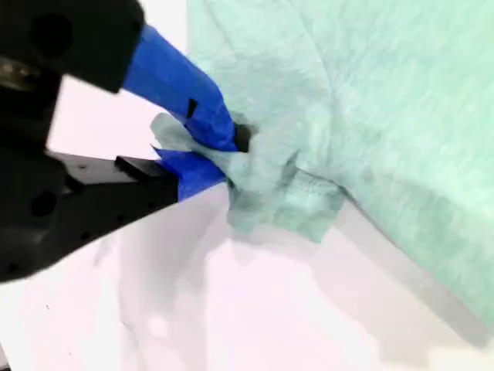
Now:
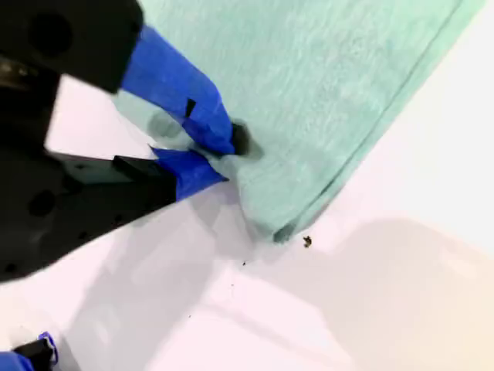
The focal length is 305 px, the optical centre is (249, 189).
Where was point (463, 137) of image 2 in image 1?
out of view
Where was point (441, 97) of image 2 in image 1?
out of view
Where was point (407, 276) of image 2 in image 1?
out of view
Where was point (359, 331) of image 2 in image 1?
out of view
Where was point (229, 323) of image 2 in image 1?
out of view
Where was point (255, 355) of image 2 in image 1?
out of view
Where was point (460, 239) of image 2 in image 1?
out of view
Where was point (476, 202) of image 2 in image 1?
out of view
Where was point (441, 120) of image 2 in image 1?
out of view
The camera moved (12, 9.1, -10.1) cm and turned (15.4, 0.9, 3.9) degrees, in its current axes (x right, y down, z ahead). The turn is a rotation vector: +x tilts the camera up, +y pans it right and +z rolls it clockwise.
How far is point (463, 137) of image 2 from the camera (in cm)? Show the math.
Same point in image 1: out of view, so can't triangulate
Estimated depth ≈ 6.9 cm
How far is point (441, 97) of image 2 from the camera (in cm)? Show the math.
Same point in image 1: out of view, so can't triangulate
Estimated depth ≈ 7.2 cm
